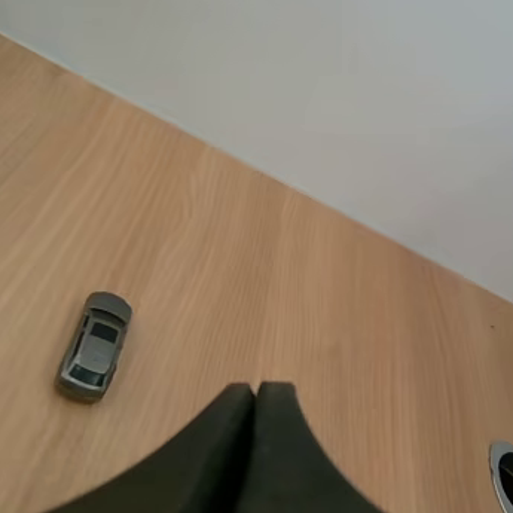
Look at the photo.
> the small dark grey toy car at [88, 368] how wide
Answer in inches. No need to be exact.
1 in
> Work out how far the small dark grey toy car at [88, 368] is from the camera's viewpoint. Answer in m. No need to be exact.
0.29 m
